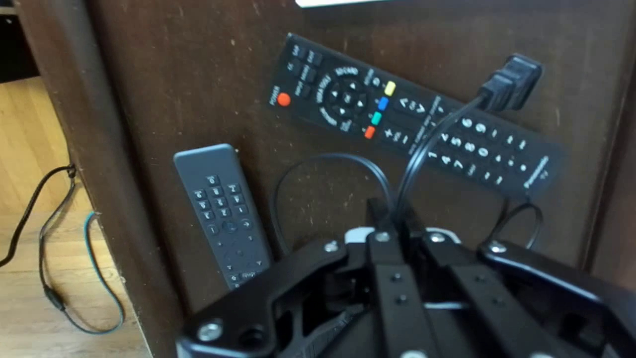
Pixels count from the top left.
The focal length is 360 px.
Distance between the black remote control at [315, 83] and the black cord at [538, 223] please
The distance is about 220 millimeters.
